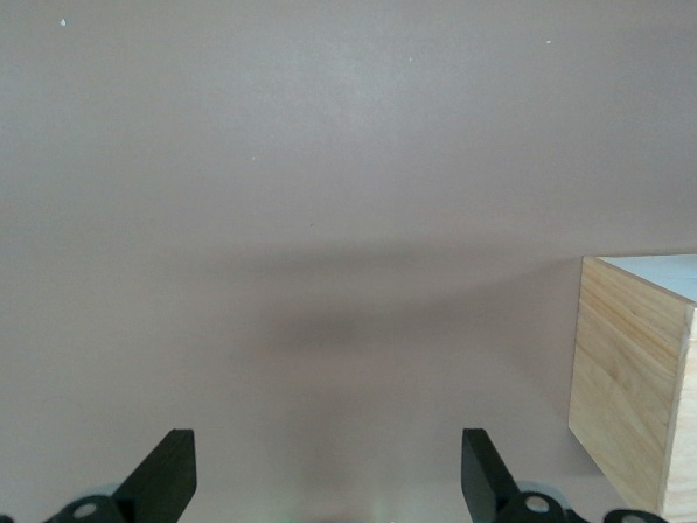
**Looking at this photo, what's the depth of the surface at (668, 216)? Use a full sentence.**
The surface at (668, 216) appears at a camera distance of 56.7 cm.

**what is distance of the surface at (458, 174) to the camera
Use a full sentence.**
From the lens, the surface at (458, 174) is about 56.2 cm away.

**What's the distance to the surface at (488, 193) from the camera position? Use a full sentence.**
The z-distance from the camera to the surface at (488, 193) is 56.6 cm.

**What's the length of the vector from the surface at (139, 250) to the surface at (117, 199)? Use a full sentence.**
Between the surface at (139, 250) and the surface at (117, 199), the distance is 7.0 cm.

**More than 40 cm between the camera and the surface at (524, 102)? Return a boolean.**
True

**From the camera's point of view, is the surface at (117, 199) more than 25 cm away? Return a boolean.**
True

